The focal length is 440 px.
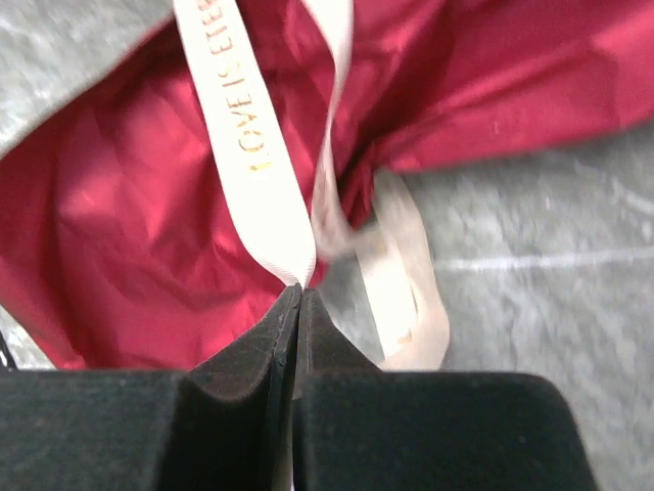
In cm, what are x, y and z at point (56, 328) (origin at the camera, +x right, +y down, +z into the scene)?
(-11.3, 3.5, 18.2)

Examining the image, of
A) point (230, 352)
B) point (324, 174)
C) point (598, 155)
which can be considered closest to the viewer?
point (230, 352)

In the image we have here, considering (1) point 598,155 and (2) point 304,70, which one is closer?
(2) point 304,70

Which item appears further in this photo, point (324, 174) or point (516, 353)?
point (516, 353)

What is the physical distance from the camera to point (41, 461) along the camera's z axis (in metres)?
0.03

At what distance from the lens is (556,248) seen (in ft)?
0.83

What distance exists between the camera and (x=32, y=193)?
17.0cm

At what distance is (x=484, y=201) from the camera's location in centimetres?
25.5

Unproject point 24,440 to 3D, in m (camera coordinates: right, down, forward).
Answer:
(-0.021, 0.013, 0.030)

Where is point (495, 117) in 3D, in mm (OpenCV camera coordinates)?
(74, -57, 196)

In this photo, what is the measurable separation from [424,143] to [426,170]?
5.3 centimetres

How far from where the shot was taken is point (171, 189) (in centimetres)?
19.9

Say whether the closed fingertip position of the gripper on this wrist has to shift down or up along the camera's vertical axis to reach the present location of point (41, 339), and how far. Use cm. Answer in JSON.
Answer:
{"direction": "down", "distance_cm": 2.1}

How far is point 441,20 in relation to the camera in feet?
0.62

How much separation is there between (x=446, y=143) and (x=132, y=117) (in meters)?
0.14

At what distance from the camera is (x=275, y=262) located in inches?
5.87

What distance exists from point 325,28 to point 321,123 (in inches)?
1.57

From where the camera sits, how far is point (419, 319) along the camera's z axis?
25.8 centimetres

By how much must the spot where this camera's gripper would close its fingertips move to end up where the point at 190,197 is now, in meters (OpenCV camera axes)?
(-0.054, -0.040, 0.055)

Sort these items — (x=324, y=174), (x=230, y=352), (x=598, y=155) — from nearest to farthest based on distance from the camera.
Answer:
(x=230, y=352)
(x=324, y=174)
(x=598, y=155)

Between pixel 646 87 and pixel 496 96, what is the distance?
6.1 cm

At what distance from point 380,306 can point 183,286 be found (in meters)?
0.11

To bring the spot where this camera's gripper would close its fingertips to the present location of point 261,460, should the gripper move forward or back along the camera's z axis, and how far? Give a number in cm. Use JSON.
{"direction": "back", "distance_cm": 9.1}

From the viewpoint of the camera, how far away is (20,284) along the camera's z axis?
0.549 feet

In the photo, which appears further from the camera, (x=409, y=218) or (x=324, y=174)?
(x=409, y=218)

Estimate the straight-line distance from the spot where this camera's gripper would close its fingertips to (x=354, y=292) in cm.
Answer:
11.8

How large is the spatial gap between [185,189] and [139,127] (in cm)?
3.4
